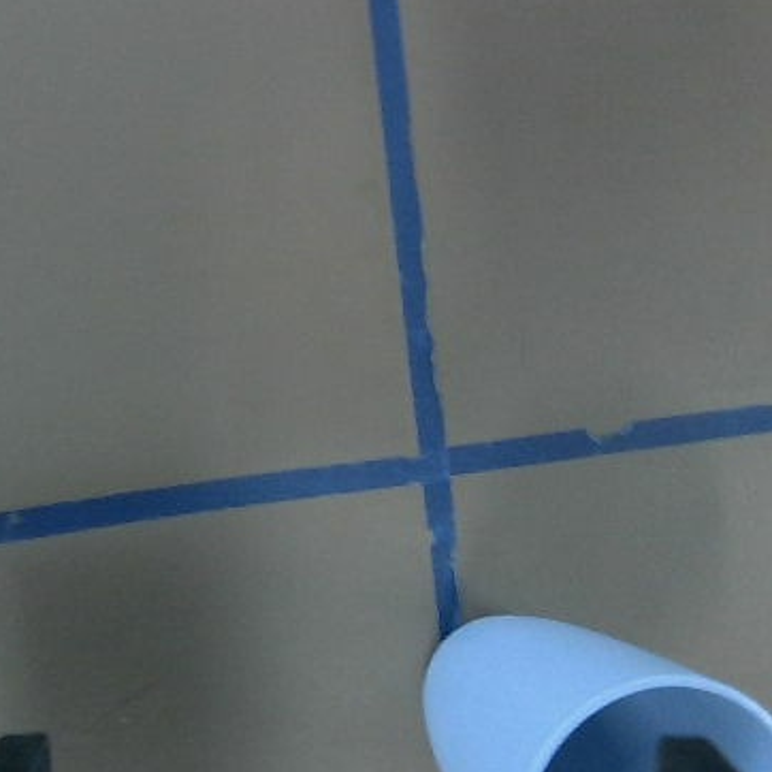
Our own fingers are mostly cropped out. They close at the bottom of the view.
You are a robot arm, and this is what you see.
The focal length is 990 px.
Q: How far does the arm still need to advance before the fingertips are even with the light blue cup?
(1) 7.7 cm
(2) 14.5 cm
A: (1) 7.7 cm
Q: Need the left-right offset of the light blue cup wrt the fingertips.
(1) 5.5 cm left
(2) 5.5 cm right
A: (2) 5.5 cm right
